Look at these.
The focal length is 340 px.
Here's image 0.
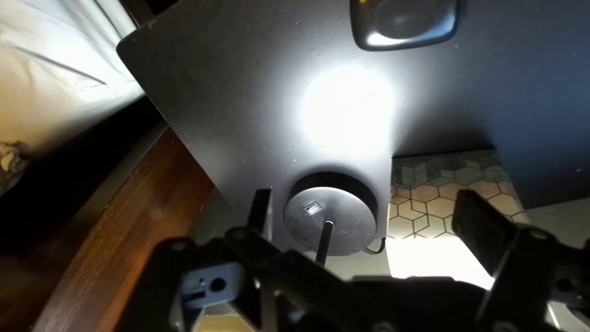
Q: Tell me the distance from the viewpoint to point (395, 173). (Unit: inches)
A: 14.0 in
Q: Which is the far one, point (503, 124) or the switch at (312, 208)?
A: the switch at (312, 208)
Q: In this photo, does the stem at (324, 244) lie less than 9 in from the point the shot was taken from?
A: no
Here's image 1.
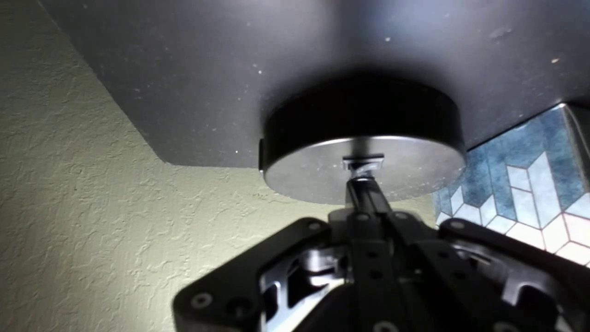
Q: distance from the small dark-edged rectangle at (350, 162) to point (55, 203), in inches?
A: 12.9 in
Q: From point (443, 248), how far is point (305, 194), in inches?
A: 5.2 in
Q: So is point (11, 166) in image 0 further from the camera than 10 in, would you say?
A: yes
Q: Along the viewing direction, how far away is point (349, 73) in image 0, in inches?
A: 13.5 in
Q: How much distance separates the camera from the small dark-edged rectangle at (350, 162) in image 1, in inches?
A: 6.9 in
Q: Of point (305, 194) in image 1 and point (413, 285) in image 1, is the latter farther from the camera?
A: no
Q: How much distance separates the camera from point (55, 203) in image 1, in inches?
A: 13.7 in
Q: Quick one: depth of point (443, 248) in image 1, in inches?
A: 4.0 in
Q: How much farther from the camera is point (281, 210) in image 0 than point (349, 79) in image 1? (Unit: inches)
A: 12.1 in
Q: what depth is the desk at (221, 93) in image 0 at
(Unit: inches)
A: 15.2 in
